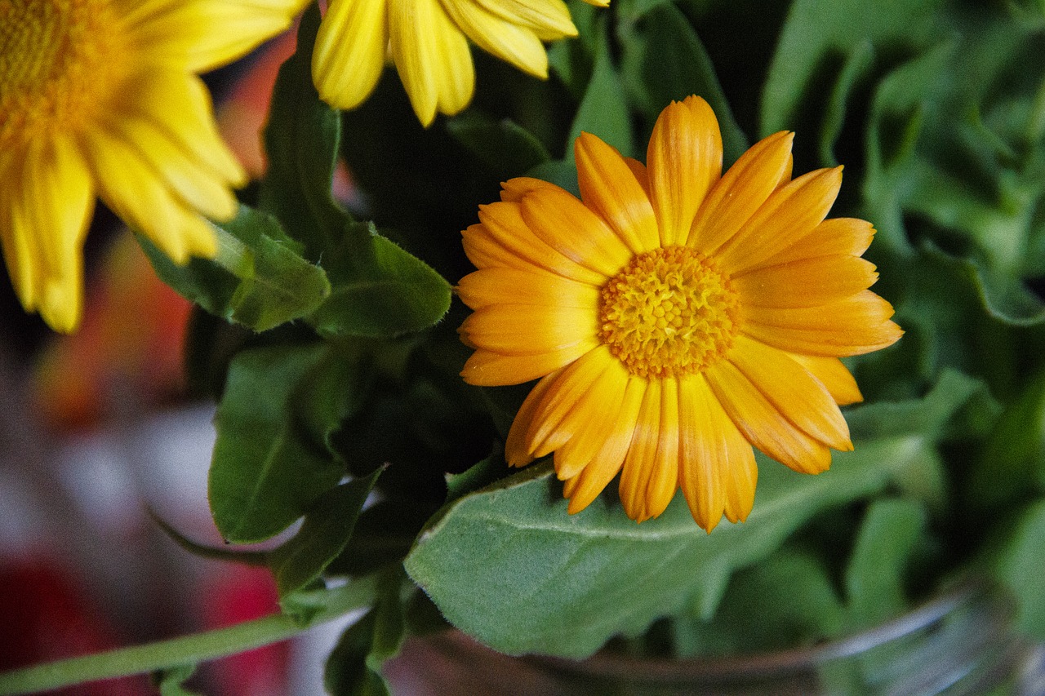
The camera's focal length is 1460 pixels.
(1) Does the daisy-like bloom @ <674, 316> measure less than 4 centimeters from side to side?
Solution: No.
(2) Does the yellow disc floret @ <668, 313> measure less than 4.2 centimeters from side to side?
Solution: Yes.
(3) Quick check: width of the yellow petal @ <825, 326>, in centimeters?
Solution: 0.6 centimeters.
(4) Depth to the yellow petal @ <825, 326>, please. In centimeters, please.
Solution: 17.3 centimeters.
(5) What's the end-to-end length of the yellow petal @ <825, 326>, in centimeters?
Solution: 1.8 centimeters.
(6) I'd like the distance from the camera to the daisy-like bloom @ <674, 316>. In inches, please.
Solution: 7.1 inches.
